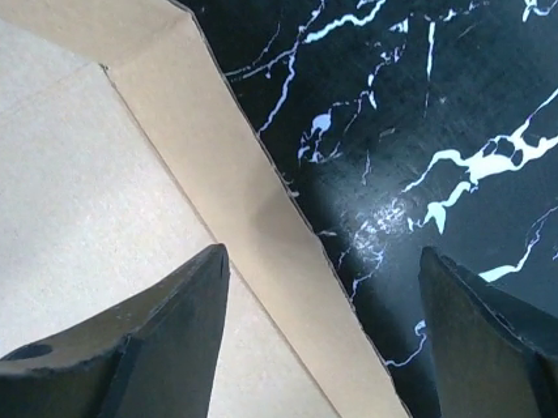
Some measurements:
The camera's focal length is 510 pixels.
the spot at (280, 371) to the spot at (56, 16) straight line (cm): 15.6
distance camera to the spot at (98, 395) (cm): 6.8
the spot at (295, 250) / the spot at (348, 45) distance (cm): 7.8
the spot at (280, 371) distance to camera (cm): 22.0
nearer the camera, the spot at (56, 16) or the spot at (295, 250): spot at (56, 16)
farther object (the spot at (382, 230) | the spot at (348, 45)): spot at (382, 230)
